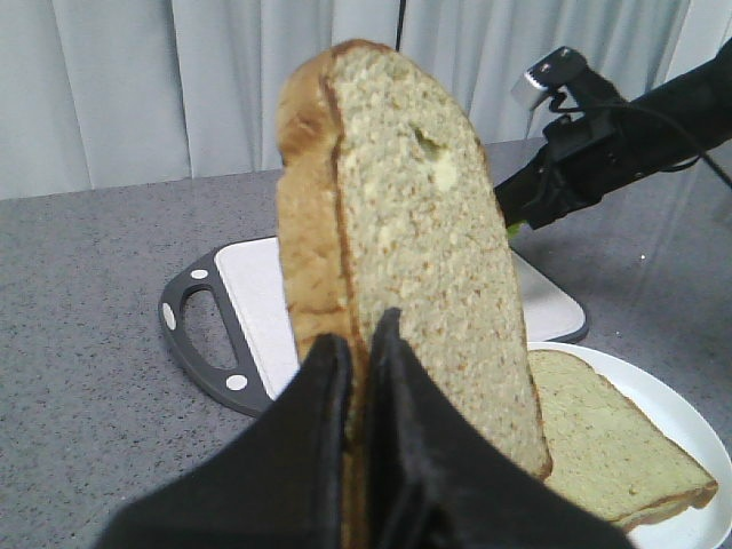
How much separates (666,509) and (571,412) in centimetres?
7.5

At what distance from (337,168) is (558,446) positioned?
0.296 meters

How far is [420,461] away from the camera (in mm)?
73

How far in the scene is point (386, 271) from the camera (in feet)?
0.455

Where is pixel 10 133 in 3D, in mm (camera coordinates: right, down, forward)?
(-382, -124, 606)

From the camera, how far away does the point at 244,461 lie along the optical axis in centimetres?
7.1

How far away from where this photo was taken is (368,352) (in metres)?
0.122

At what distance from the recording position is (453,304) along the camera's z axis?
16.7cm

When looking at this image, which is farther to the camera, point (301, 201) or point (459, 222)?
point (459, 222)

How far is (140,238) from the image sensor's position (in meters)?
0.587

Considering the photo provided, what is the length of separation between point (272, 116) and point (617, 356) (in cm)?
49.0

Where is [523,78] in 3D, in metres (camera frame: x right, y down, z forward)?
(0.120, -0.131, 0.432)

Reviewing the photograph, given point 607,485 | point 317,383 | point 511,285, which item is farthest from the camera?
point 607,485

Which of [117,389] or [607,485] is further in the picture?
[117,389]

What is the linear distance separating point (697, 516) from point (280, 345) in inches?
11.95

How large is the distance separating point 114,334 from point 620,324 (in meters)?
0.441

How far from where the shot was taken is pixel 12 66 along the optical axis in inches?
22.58

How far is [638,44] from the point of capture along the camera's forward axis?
3.073 feet

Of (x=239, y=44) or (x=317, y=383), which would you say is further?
(x=239, y=44)

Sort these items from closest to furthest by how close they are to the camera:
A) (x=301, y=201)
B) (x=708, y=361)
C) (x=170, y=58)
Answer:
1. (x=301, y=201)
2. (x=708, y=361)
3. (x=170, y=58)

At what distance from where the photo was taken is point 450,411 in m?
0.090

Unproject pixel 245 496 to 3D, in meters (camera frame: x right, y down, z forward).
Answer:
(-0.013, 0.027, 0.062)

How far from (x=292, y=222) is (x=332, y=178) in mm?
14
